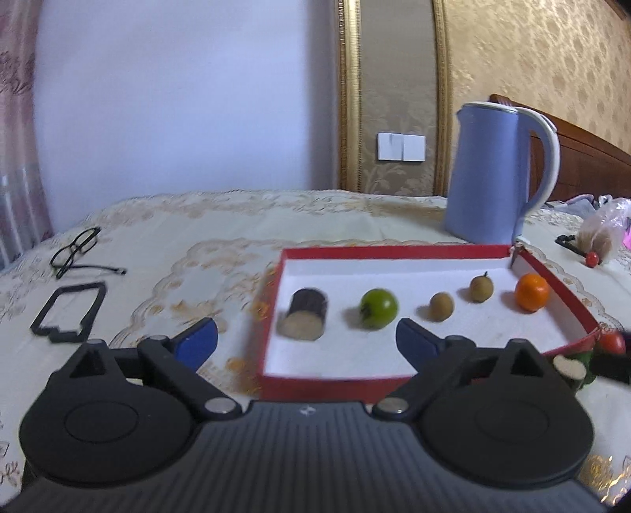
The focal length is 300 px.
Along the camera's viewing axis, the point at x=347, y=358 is 22.5 centimetres out.
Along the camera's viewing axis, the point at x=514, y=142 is 35.2 centimetres out.
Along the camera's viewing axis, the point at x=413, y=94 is 84.3 centimetres out.
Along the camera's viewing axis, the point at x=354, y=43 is 74.1 centimetres out.
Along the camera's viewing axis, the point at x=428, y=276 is 33.2 centimetres out.
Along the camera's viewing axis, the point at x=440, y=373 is 7.2 centimetres out.
